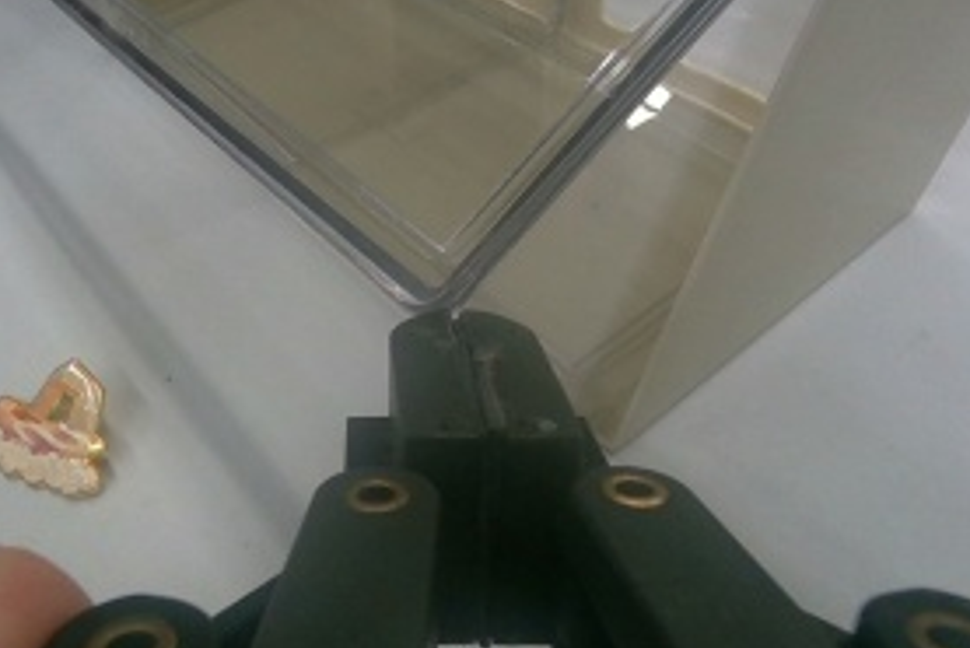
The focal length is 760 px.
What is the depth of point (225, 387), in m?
0.195
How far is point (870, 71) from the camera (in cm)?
13.7
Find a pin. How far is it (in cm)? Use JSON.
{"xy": [47, 436], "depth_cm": 18.0}
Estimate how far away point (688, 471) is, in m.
0.172
